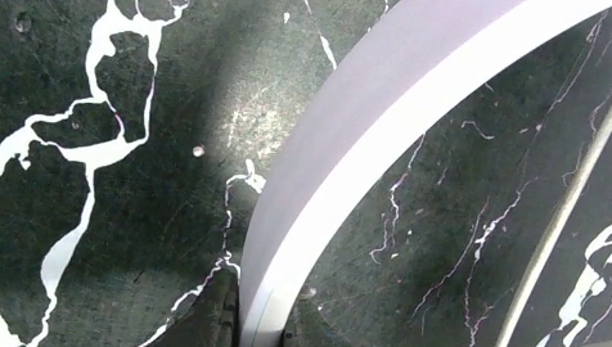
Q: what depth is the surface at (318, 261) at
(Unit: cm) Leave out the unit.
A: 17.2
Q: camera to the surface at (208, 53) distance pls
(Unit: cm) Leave out the unit.
A: 13.3
Q: Judge whether the surface at (455, 62) lies more than 3.9 cm away from the camera.
A: Yes
Q: Estimate the real-world distance between the surface at (318, 261) and the surface at (367, 79). (Unit: cm) Leave out the unit.
A: 9.3
Q: Which of the surface at (66, 210) and the surface at (589, 36) is at the front, depth-wise?
A: surface at (66, 210)
